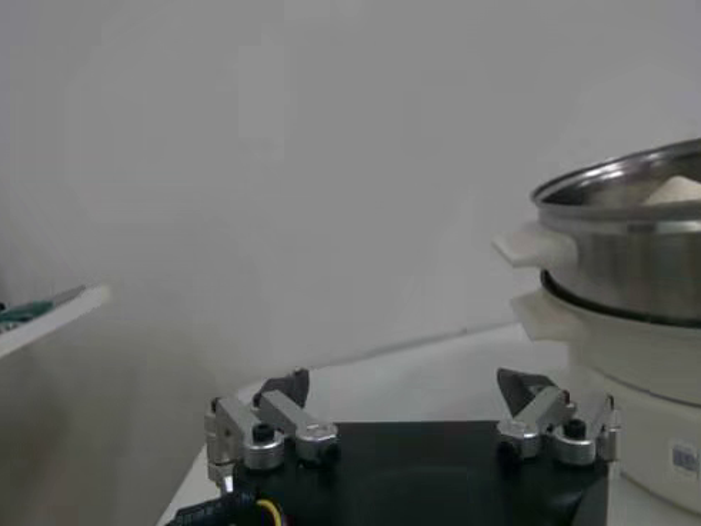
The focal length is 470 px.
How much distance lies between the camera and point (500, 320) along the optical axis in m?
0.679

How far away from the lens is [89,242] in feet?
2.316

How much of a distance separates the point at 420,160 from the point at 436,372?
28.3 centimetres

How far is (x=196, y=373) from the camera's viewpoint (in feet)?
2.432

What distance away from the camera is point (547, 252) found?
1.049ft

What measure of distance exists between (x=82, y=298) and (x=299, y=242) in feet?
0.904

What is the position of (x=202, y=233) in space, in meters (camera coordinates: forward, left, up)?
(0.688, 0.212, 0.042)

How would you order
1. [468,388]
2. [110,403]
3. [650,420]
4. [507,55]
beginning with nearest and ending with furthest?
1. [650,420]
2. [468,388]
3. [507,55]
4. [110,403]

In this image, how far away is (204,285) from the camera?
70.6 cm

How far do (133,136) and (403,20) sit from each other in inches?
15.60

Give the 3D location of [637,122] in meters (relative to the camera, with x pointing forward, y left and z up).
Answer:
(0.598, -0.381, 0.187)

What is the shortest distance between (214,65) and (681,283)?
59.4 cm

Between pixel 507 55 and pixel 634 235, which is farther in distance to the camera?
pixel 507 55

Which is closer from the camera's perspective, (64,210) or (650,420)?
(650,420)

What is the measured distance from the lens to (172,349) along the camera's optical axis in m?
0.735

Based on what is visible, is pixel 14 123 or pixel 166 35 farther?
pixel 14 123

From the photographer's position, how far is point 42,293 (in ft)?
2.394

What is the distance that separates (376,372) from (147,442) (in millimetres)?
413

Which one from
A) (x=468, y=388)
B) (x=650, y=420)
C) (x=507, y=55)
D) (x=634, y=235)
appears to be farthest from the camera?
(x=507, y=55)

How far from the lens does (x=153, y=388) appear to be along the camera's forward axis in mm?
753

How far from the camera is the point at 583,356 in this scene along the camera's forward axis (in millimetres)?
347

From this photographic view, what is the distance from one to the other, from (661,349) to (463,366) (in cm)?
33.2

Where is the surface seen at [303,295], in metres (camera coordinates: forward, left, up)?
(0.696, 0.068, -0.047)
